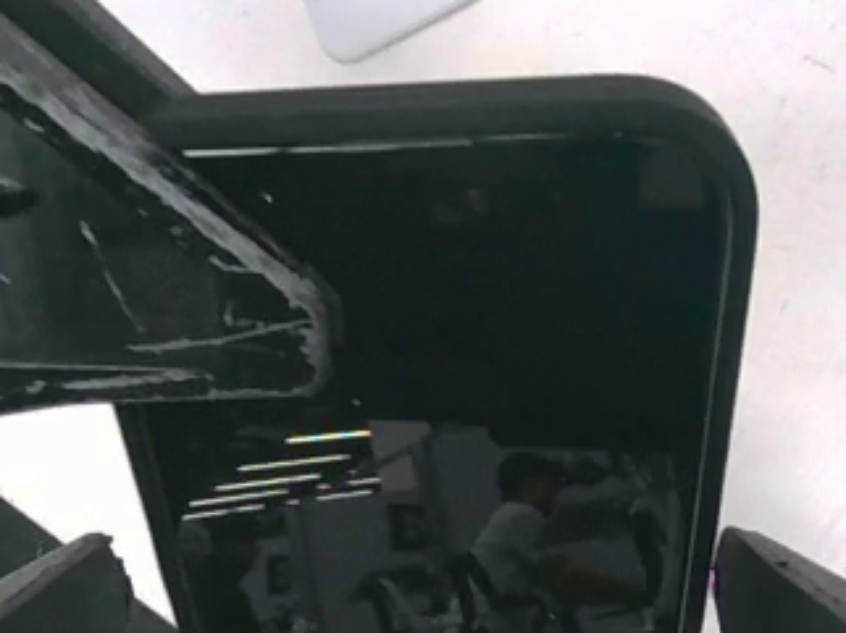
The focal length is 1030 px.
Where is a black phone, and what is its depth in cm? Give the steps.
Location: (487, 510)
Opposite edges: (133, 455), (716, 513)
Span in the image = sqrt((716 - 133)^2 + (513 - 455)^2) = 586 px
Real span: about 7.6 cm
Distance = focal length * real span / span in the image = 1030 * 7.6 / 586 = 13.4 cm
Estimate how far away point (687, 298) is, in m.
0.116
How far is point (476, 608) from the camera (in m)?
0.144
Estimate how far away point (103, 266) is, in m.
0.107
